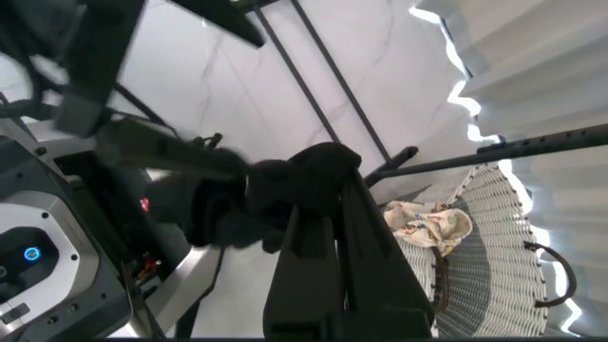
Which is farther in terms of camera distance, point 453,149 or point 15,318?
point 453,149

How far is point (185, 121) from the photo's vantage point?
91.0 cm

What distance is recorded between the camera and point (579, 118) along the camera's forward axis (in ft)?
3.331

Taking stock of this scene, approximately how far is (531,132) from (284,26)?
1.015 metres

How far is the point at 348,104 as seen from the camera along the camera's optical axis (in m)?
1.109

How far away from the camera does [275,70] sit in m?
1.026

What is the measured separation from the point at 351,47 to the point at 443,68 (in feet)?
1.426

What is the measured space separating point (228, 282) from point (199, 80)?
616 millimetres

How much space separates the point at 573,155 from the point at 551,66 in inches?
13.34

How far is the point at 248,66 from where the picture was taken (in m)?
0.995

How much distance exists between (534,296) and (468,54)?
97.2cm

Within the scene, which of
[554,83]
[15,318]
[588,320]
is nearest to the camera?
[15,318]

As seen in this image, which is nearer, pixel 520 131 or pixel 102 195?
pixel 102 195

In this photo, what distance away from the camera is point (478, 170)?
0.696m

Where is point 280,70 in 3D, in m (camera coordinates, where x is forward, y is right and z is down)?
(1.033, -0.069, -0.341)

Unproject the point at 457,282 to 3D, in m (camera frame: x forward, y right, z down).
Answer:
(0.916, 0.468, 0.330)

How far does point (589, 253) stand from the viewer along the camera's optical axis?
47.70 inches

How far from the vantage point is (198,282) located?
654 mm

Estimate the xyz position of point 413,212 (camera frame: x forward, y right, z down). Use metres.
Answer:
(0.626, 0.229, 0.081)

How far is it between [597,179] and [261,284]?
1.227 metres

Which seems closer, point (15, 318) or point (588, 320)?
point (15, 318)

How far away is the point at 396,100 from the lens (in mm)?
1188

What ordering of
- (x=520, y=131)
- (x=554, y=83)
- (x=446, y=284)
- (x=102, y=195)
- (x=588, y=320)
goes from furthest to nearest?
(x=588, y=320) → (x=520, y=131) → (x=554, y=83) → (x=102, y=195) → (x=446, y=284)
